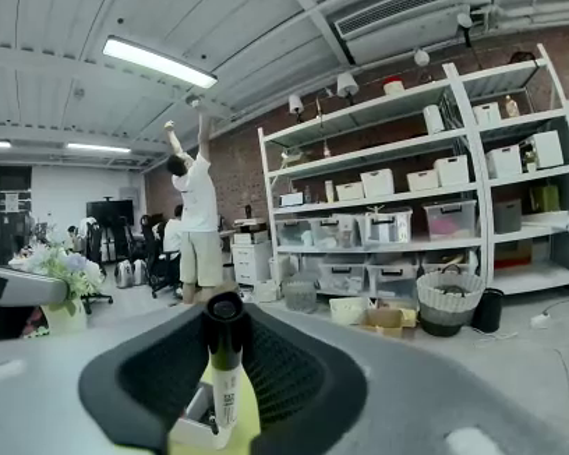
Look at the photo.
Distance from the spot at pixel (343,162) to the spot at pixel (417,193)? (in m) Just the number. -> 0.70
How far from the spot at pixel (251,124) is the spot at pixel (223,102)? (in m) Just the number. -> 0.57
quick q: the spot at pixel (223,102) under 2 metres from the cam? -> No.
